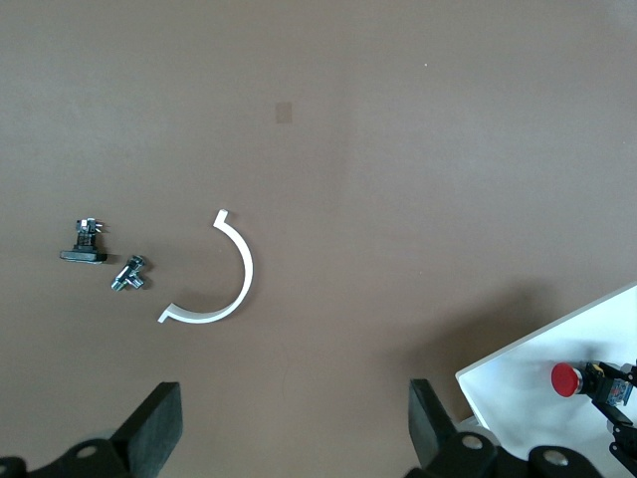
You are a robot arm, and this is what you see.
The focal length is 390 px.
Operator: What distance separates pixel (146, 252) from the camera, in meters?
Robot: Looks like 0.583 meters.
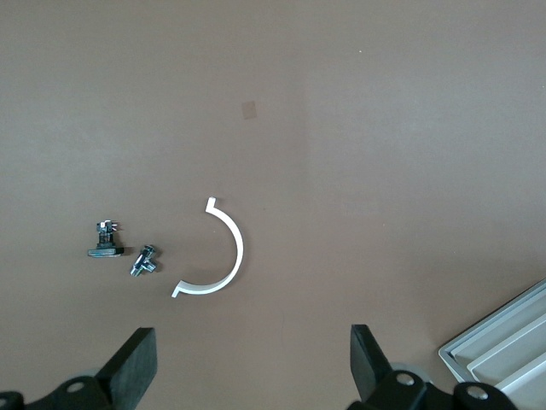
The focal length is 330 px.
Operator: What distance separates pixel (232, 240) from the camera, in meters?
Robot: Looks like 0.606 meters.
